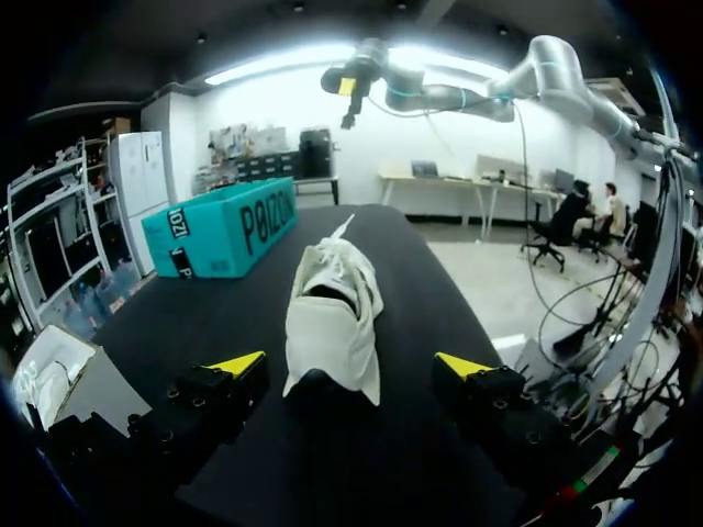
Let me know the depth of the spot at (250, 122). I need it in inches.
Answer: 102.9 in
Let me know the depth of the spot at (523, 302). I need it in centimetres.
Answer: 149.3 cm
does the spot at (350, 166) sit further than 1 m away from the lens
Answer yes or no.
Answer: Yes
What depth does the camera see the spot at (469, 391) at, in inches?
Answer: 2.9 in
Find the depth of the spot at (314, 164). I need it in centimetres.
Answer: 255.5 cm
